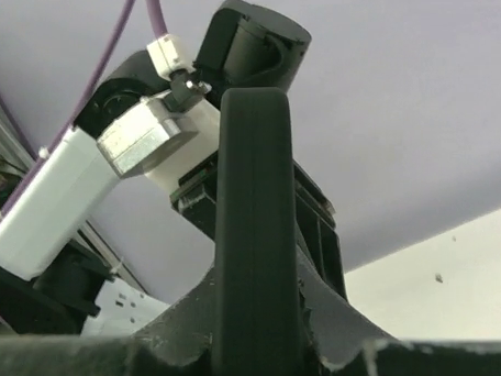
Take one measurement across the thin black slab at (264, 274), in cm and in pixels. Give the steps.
Real span: about 1.3 cm
Edges: (216, 274), (296, 274)
Span in the image = 296 - 216 = 80 px
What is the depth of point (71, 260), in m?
0.489
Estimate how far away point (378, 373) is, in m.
0.036
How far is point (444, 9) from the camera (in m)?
0.656
